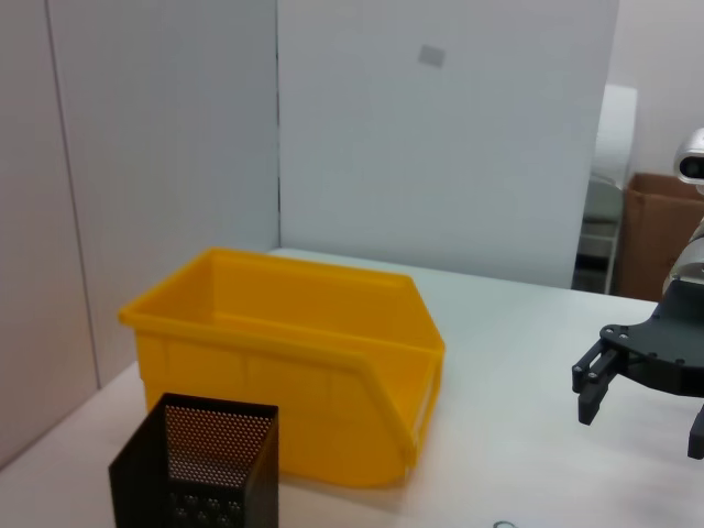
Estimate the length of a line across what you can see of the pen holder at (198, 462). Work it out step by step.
Physical size ≈ 9.1 cm
Edges: (114, 460), (277, 460)
Apparent size = 277 - 114 = 163 px
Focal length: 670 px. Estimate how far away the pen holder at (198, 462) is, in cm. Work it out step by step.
Distance from the camera = focal length · physical size / apparent size = 670 · 9.1 / 163 = 37.4 cm
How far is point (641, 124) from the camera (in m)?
2.78
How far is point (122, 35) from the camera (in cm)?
57.1
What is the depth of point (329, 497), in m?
0.48
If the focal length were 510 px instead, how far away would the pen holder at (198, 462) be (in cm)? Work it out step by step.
Distance from the camera = focal length · physical size / apparent size = 510 · 9.1 / 163 = 28.5 cm
